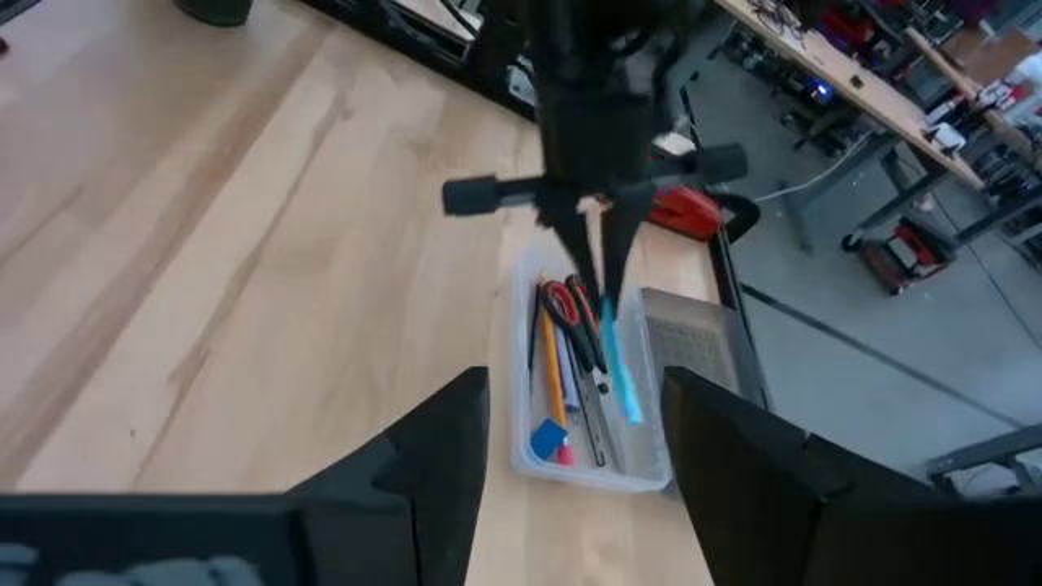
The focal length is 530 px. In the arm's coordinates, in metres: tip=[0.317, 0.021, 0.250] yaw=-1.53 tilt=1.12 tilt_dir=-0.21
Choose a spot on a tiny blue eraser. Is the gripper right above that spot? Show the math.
Tiny blue eraser: pixel (547, 438)
Going straight down, the gripper lands: below the picture
Error right in the picture ≈ 0.133 m
Error up in the picture ≈ 0.119 m
Picture right, in the arm's axes = (cos(yaw), sin(yaw)) = (cos(-1.53), sin(-1.53)) = (0.041, -0.999)
Picture up, in the arm's axes = (-sin(yaw), cos(yaw)) = (0.999, 0.041)
Move = error right · picture right + error up · picture up = 0.133 · (0.041, -0.999) + 0.119 · (0.999, 0.041) = (0.124, -0.128) m
New position = tip + move = (0.317, 0.021) + (0.124, -0.128) = (0.441, -0.107) m
Distance to move = √(0.124² + (-0.128)²) = 0.178 m
Lined up (within 0.02 m)? 0.178 ≥ 0.02, so no
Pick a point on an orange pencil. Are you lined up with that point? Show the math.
Orange pencil: pixel (554, 367)
Going straight down, the gripper lands: below the picture
Error right in the picture ≈ 0.144 m
Error up in the picture ≈ 0.187 m
Picture right, in the arm's axes = (cos(yaw), sin(yaw)) = (cos(-1.53), sin(-1.53)) = (0.041, -0.999)
Picture up, in the arm's axes = (-sin(yaw), cos(yaw)) = (0.999, 0.041)
Move = error right · picture right + error up · picture up = 0.144 · (0.041, -0.999) + 0.187 · (0.999, 0.041) = (0.193, -0.136) m
New position = tip + move = (0.317, 0.021) + (0.193, -0.136) = (0.510, -0.115) m
Distance to move = √(0.193² + (-0.136)²) = 0.236 m
Lined up (within 0.02 m)? 0.236 ≥ 0.02, so no
